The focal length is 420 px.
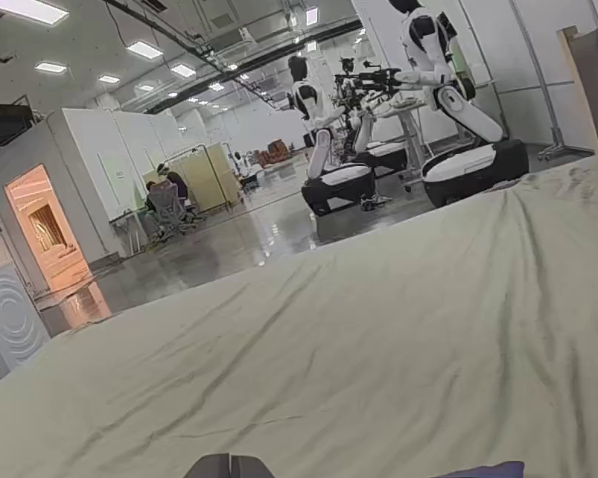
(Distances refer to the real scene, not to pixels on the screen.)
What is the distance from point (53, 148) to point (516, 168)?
24.412 ft

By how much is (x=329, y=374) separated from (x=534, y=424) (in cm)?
28.2

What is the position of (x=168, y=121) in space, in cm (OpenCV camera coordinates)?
(-261.2, -247.0, 828.3)

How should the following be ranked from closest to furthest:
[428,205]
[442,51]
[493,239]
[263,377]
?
[263,377] < [493,239] < [442,51] < [428,205]

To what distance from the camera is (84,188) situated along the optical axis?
23.229 feet

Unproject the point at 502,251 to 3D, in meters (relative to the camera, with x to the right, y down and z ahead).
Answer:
(0.377, 0.015, 0.736)

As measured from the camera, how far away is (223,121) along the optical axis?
325.52 inches

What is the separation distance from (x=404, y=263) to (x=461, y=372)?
0.426 metres

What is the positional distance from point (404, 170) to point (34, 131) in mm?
6539

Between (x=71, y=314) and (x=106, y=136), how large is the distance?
4.664 m

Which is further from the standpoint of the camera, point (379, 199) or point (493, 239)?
point (379, 199)

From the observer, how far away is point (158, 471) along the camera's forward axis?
43.8 centimetres

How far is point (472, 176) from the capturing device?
2.529 meters

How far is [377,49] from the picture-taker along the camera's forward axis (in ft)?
19.596

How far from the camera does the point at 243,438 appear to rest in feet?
1.520

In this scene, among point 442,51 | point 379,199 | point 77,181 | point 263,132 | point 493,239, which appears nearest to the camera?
point 493,239

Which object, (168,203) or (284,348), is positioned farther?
(168,203)

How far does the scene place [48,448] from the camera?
55.6 cm

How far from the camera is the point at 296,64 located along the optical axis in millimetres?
4077

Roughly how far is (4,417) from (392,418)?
2.856 ft

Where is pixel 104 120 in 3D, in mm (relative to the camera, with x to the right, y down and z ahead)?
(-3877, -2527, 7869)

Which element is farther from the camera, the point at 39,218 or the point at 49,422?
the point at 39,218

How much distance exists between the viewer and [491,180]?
98.95 inches
